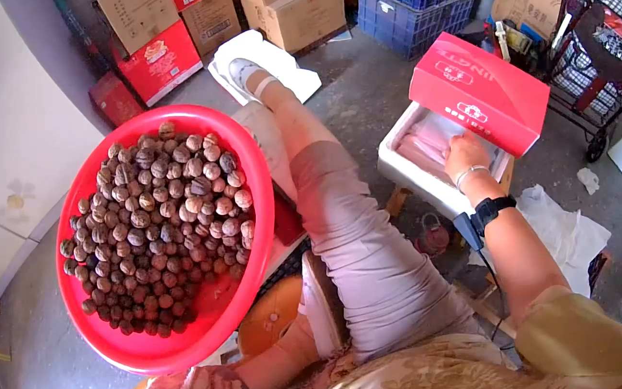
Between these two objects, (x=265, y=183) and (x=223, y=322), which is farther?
(x=265, y=183)

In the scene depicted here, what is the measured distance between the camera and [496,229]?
38.1 cm

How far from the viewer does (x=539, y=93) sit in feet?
1.490

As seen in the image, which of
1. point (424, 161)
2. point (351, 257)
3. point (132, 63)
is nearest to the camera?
point (351, 257)

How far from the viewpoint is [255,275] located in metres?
0.428

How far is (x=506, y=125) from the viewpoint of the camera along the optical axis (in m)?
0.463

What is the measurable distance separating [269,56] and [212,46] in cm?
45.3

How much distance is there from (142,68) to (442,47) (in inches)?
46.73

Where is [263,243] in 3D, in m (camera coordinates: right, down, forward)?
(-0.072, 0.074, 0.440)

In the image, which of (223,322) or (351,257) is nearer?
(223,322)

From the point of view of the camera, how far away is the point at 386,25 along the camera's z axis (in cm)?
116.0

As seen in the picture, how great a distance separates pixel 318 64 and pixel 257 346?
1152 mm

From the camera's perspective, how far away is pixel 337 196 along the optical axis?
20.44 inches

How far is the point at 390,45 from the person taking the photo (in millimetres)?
1225

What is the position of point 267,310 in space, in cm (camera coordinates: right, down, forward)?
(-10.8, 27.4, 66.3)

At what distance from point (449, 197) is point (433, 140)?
0.428 ft

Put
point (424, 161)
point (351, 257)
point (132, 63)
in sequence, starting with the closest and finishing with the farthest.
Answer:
point (351, 257) → point (424, 161) → point (132, 63)

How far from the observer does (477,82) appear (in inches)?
19.16

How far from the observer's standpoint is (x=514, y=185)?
3.290 ft

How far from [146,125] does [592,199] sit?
165.0 centimetres

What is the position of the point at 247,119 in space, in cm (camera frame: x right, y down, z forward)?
(-17.9, -20.3, 78.9)

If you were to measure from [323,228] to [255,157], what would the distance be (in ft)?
0.562
